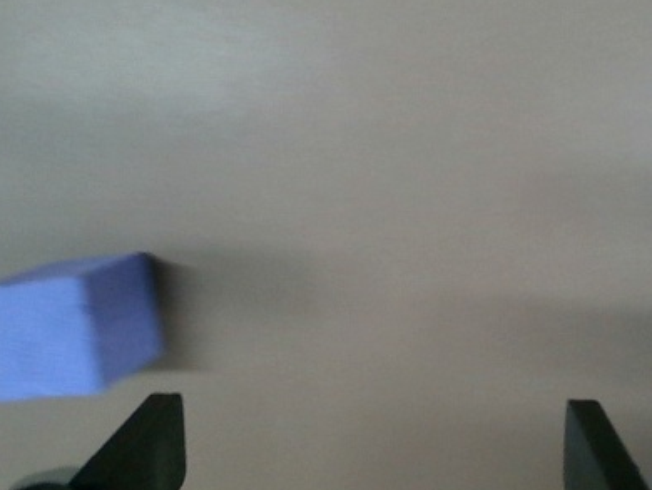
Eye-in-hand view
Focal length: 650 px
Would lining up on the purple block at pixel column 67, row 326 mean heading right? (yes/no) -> No.
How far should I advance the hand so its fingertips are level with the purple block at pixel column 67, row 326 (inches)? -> 5.6 inches or so.
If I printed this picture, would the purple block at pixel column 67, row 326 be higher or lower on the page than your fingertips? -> The purple block at pixel column 67, row 326 is higher in the picture.
